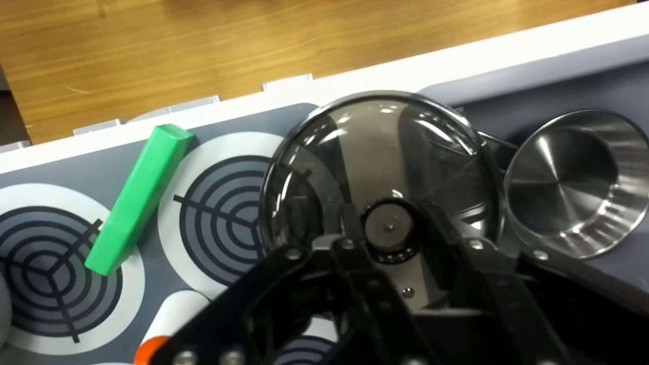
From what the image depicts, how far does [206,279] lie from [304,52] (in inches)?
22.64

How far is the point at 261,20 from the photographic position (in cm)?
70.6

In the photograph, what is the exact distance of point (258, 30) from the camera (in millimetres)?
709

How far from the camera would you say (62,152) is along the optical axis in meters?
0.219

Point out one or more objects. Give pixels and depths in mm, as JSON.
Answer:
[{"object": "small steel pot", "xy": [563, 177], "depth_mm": 307}]

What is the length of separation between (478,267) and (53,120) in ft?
2.811

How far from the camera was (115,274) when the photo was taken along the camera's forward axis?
0.789 ft

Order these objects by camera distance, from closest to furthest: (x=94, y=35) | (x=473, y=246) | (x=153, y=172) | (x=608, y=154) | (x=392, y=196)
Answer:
(x=473, y=246)
(x=392, y=196)
(x=153, y=172)
(x=608, y=154)
(x=94, y=35)

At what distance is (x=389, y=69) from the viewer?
0.726ft

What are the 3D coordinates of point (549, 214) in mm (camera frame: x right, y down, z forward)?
(188, 25, 311)

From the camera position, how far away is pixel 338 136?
6.90 inches

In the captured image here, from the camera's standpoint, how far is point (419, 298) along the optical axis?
0.612 feet

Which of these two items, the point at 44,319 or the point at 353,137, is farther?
the point at 44,319

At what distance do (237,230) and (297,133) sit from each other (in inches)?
3.56

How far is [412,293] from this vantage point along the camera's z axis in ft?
0.613

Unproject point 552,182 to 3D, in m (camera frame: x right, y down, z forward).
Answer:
(0.188, -0.001, 0.307)

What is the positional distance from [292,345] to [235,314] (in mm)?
182

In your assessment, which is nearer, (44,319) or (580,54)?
(580,54)
